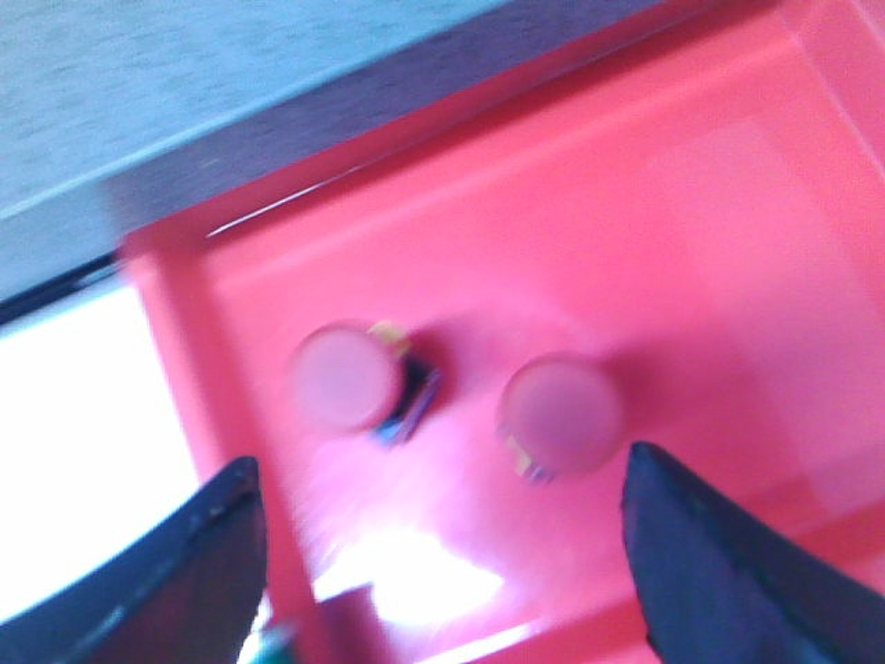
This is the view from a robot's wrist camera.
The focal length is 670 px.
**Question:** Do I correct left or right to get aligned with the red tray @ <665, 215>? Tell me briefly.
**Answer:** Relative to my fingers, the red tray @ <665, 215> is on my right.

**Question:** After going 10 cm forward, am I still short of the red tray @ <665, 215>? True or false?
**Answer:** true

